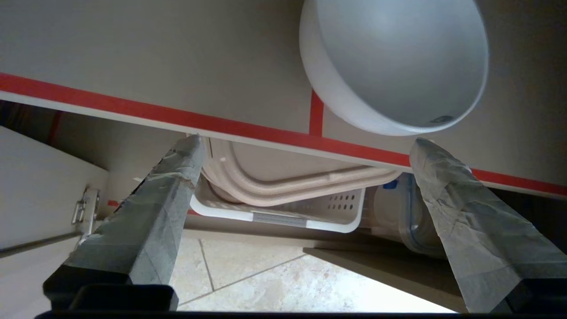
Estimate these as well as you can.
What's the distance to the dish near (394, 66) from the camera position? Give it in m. 0.195
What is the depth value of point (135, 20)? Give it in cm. 16.3
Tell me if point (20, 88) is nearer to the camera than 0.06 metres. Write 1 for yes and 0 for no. 0
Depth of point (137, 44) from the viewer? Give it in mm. 162
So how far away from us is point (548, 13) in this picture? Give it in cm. 28.8
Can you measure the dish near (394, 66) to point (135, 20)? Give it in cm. 16.5
